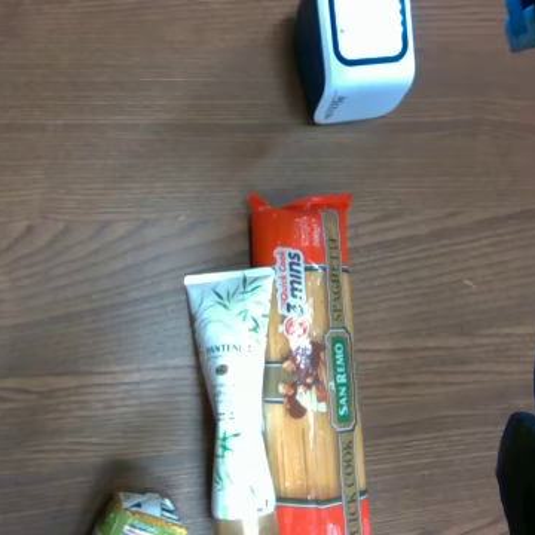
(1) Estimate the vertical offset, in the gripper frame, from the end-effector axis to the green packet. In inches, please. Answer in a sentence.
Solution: The vertical component of the green packet's offset from the gripper axis, in the wrist image, is 9.0 in down.
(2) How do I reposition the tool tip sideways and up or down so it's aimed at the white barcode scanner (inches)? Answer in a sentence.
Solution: Aiming the tool tip at the white barcode scanner without moving forward requires 3.9 in right and 2.9 in up.
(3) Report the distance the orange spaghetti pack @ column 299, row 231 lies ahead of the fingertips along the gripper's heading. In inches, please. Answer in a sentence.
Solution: Looking down the gripper's axis, the fingertips are behind the orange spaghetti pack by 11.9 in.
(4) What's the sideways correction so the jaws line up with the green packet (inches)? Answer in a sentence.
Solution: The side-to-side move that centers the gripper on the green packet is 2.6 in left.
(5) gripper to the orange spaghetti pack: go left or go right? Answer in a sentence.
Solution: Measured against the claw, the orange spaghetti pack lies right.
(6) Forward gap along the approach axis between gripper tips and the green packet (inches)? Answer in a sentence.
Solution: The forward offset of the green packet from the gripper's fingertips along the gripper's pointing direction is 6.1 in.
